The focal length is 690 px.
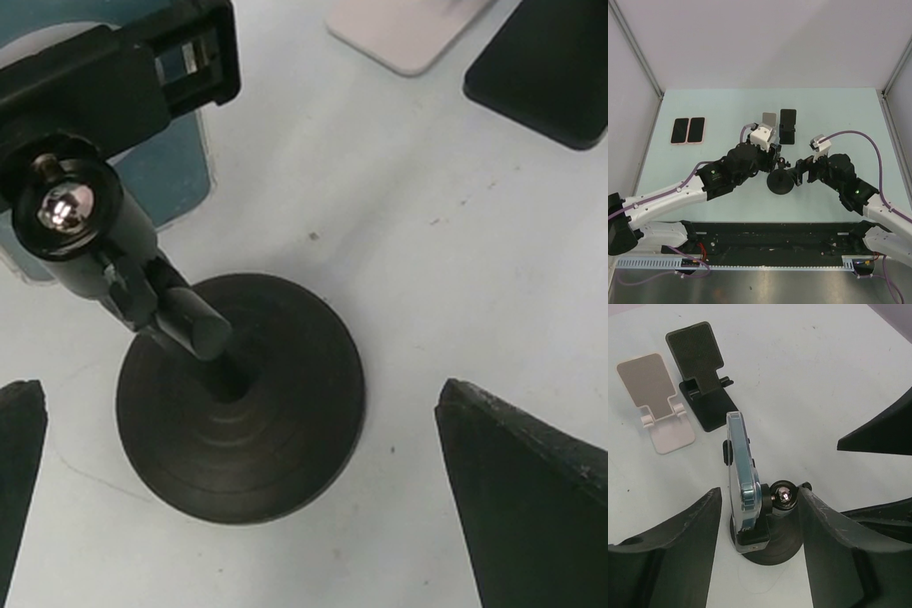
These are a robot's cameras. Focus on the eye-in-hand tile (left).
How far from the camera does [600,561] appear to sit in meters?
0.09

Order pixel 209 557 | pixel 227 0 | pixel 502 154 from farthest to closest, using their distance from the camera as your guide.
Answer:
1. pixel 502 154
2. pixel 209 557
3. pixel 227 0

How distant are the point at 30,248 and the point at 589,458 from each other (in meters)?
0.11

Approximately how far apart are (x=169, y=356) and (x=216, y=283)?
0.04m

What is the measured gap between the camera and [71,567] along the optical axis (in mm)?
296

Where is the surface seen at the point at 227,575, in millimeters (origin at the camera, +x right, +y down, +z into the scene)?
(-32, 114, 286)

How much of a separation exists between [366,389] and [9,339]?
181 millimetres

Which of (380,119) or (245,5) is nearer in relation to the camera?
(380,119)

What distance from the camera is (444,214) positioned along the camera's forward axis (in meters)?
0.33

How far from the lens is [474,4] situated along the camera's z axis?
35.7 centimetres

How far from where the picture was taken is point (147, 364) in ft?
1.02

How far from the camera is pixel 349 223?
334 mm

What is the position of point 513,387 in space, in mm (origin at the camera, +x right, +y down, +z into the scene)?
(87, 35, 296)

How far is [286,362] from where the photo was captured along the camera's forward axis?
0.989 ft

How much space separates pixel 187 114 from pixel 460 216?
179 millimetres

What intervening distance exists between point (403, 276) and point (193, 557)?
15.5 cm

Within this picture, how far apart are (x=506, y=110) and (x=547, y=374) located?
128 mm

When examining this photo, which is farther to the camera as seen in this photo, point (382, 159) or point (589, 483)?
point (382, 159)

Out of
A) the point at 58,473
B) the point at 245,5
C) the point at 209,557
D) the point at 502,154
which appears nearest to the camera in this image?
the point at 209,557

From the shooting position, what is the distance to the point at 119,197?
0.15 metres

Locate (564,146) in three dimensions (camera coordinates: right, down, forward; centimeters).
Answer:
(12.0, -7.3, 33.0)

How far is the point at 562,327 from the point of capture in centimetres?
30.1

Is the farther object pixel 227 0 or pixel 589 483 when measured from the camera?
pixel 227 0
